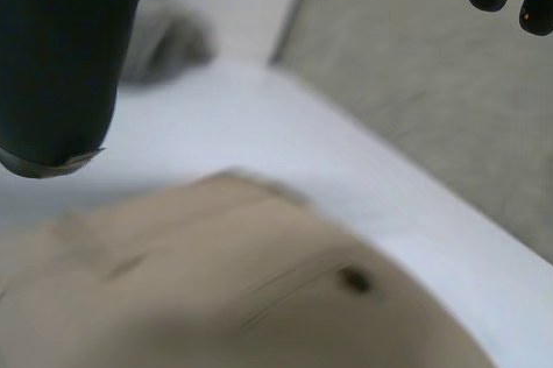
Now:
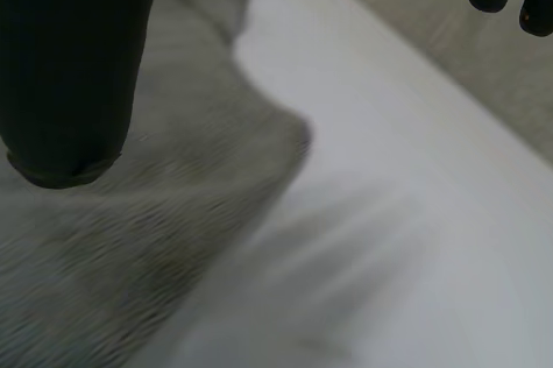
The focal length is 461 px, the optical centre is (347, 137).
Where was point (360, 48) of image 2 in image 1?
[429, 230]
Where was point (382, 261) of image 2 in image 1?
out of view
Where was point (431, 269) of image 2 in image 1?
out of view
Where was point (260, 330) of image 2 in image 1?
out of view
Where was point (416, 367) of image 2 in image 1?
out of view
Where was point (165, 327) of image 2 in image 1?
out of view
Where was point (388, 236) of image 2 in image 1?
out of view
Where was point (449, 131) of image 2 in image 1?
out of view
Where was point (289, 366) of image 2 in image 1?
out of view
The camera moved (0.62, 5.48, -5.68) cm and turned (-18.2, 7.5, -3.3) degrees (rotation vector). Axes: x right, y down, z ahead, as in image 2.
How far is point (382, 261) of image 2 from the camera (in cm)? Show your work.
Match in image 1: out of view, so can't triangulate
Depth ≈ 31.5 cm
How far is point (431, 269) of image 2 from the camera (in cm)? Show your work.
Match in image 1: out of view, so can't triangulate
Depth ≈ 33.4 cm
